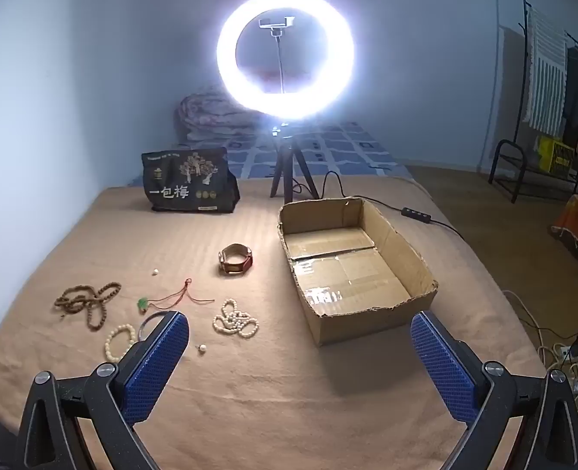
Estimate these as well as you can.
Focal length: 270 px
Query: What's the z-distance of the spot at (106, 144) from the camera?
Result: 70 centimetres
Query: Pick the farther one: the spot at (476, 70) or the spot at (454, 294).
Result: the spot at (476, 70)
Query: What's the distance from my viewpoint to the spot at (477, 121)?
Result: 155 centimetres
Query: The spot at (350, 389) is how far from the camera?
Result: 26 centimetres
Query: quick q: the spot at (332, 172) farther from cam than the spot at (398, 278)?
Result: yes
Query: What's the as-the-crow-flies distance from the spot at (332, 172) to the spot at (398, 278)?
Result: 49 centimetres
Query: Next, the distance between the spot at (350, 389) and the spot at (477, 121).
Result: 219 centimetres
